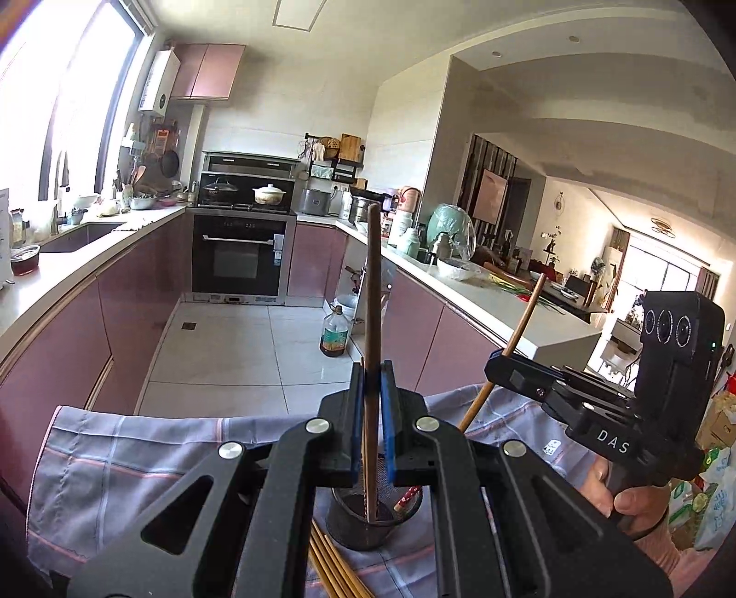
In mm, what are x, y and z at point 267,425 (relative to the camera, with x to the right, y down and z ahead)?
(-151, 187, 367)

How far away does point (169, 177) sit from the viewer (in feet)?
6.139

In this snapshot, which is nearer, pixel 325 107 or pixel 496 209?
pixel 325 107

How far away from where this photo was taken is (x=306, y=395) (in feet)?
4.795

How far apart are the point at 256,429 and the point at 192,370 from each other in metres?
1.336

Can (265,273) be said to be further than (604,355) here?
No

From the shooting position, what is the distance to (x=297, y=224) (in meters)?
2.132

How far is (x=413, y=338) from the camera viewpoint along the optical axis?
1.225m

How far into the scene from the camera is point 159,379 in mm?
1188

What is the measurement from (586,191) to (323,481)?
6.237 meters

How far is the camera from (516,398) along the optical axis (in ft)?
1.802

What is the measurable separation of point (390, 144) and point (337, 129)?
0.692 meters

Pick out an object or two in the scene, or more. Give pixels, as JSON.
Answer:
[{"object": "black mesh cup", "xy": [350, 529]}, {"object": "dark brown chopstick", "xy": [374, 285]}, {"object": "checked cloth", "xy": [138, 456]}]

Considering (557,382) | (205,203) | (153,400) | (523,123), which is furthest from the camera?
(523,123)

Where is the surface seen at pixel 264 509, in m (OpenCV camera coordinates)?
(-0.023, 0.046, 0.046)

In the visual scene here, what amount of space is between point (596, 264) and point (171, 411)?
7292 millimetres

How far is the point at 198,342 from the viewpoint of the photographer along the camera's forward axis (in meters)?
1.603

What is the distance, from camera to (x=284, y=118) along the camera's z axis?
7.162 ft
